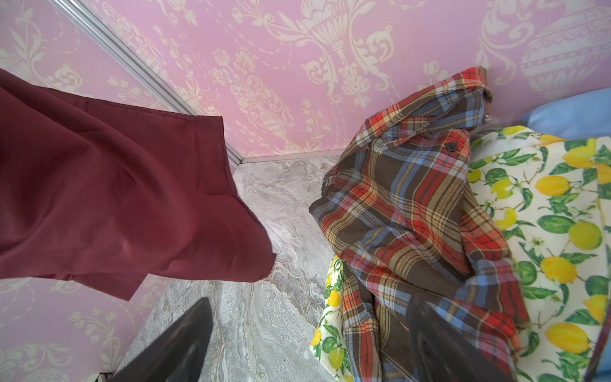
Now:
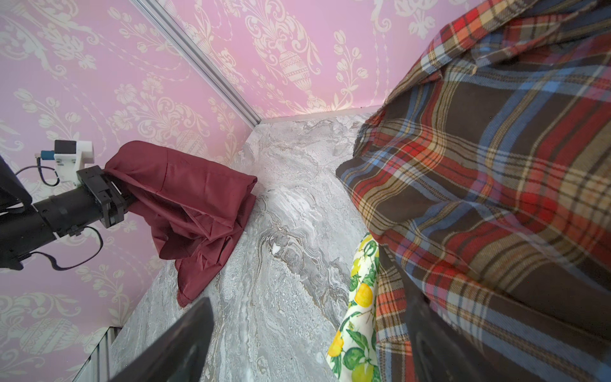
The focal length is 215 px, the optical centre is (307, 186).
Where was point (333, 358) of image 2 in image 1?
[315, 347]
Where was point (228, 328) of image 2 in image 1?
[228, 348]
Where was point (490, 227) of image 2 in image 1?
[398, 242]
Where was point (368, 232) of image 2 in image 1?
[334, 252]
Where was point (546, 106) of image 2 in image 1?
[418, 172]
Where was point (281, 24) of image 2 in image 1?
[260, 92]
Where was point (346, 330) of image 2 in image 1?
[322, 325]
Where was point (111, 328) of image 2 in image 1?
[101, 375]
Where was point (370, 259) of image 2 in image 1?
[338, 272]
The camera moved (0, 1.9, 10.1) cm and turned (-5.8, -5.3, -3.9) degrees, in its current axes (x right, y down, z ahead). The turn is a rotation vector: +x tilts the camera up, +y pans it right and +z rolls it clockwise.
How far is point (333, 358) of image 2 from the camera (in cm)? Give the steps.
In image 1: (315, 347)
Lens distortion: small, but non-square pixels can throw off triangulation
Depth: about 20.8 cm
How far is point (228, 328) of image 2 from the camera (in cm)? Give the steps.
In image 1: (228, 348)
Lens distortion: small, but non-square pixels can throw off triangulation
Depth: about 36.4 cm
